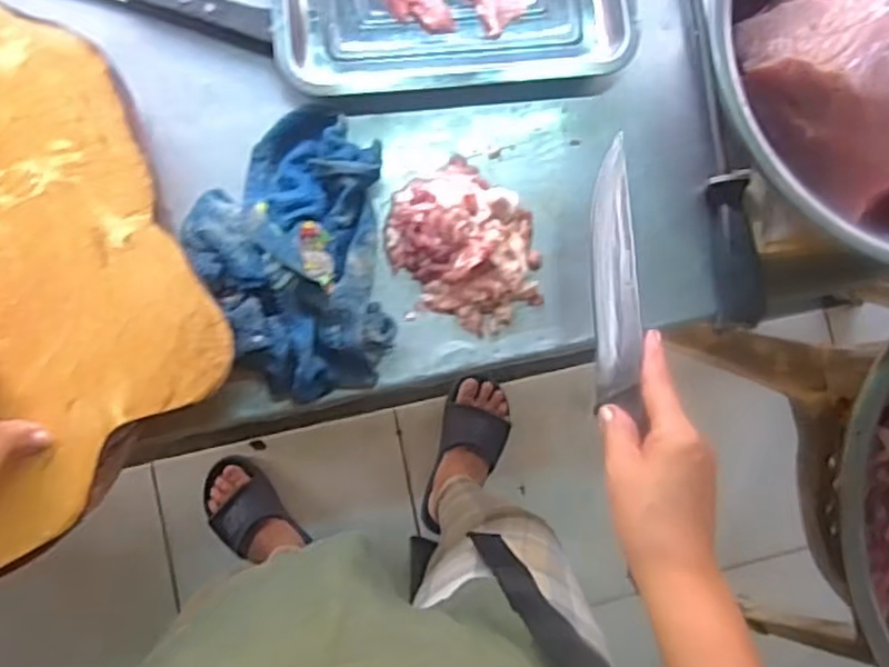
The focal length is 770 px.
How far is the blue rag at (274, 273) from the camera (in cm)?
61.6
